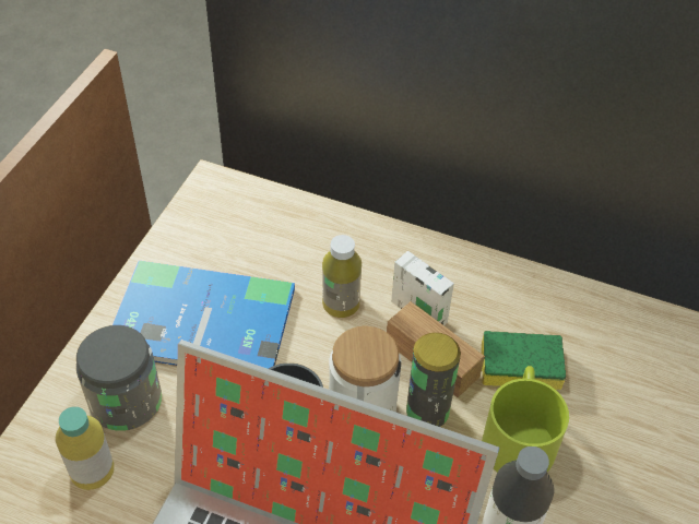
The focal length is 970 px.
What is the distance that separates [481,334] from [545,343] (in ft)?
0.29

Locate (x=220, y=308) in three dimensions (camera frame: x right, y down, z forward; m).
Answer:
(-0.169, 0.061, 1.262)

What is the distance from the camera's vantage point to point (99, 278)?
1.54 m

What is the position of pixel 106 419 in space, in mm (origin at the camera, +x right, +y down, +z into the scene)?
(-285, 185, 1136)

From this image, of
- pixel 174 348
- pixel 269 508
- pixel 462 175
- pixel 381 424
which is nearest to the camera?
pixel 381 424

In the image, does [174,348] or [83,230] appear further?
[83,230]

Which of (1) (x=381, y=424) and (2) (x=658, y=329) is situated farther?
(2) (x=658, y=329)

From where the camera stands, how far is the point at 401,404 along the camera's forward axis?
1191mm

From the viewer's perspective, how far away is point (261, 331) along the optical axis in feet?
4.07

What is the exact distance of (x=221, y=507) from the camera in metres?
1.09

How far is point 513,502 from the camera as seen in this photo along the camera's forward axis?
3.160ft

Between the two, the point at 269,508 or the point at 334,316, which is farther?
the point at 334,316

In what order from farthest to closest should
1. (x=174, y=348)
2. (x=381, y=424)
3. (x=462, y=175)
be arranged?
(x=462, y=175), (x=174, y=348), (x=381, y=424)

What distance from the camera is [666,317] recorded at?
4.223 feet

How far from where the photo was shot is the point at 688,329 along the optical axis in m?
1.27

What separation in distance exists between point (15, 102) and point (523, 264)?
1.88 m

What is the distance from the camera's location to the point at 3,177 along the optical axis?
1.21 metres

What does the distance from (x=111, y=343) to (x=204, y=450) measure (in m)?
0.17

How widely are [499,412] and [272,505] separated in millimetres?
295

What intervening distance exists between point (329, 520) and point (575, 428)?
1.088ft

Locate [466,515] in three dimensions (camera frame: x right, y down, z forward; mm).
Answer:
(118, 255, 971)

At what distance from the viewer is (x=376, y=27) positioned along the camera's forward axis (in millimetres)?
1261

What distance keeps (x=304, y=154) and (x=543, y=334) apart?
484 millimetres
